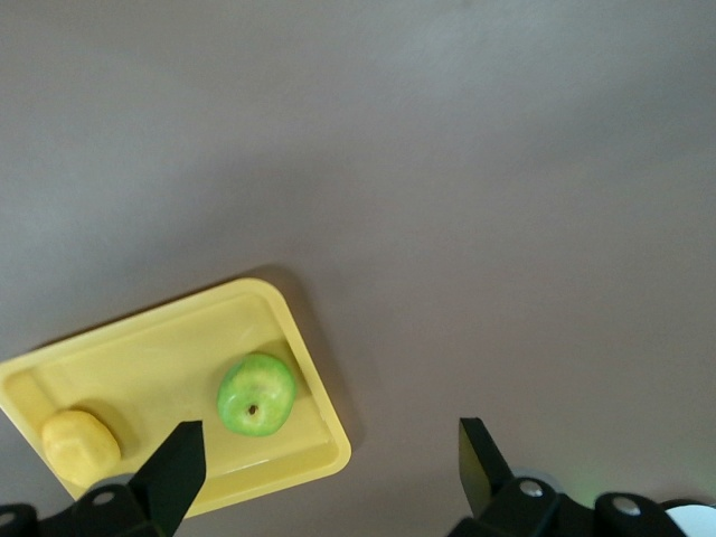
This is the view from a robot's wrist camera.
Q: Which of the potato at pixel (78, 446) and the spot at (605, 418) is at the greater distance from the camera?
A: spot at (605, 418)
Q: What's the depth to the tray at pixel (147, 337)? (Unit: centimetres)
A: 45.9
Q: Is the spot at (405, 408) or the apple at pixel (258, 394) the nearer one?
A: apple at pixel (258, 394)
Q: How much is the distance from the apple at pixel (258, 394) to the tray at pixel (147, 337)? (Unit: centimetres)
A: 14.3
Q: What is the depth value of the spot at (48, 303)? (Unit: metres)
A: 0.452
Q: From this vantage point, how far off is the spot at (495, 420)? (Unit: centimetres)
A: 52.6
